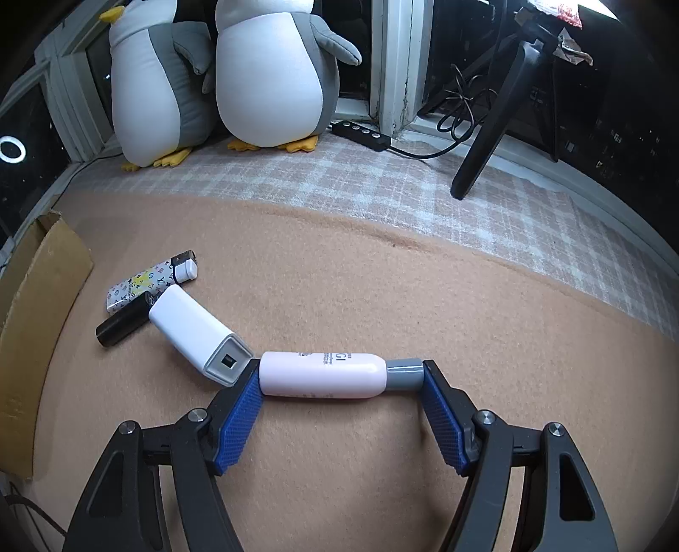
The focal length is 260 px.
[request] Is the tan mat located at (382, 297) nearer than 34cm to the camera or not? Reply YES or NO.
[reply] YES.
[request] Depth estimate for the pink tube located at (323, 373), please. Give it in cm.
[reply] I'd estimate 10.5cm.
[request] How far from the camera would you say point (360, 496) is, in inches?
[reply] I'd say 3.7in.
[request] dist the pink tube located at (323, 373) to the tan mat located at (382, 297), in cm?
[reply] Best guess: 6.0cm.
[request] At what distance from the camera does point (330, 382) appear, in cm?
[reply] Somewhere near 10.4cm.
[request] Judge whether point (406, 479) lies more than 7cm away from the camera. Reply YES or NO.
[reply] YES.
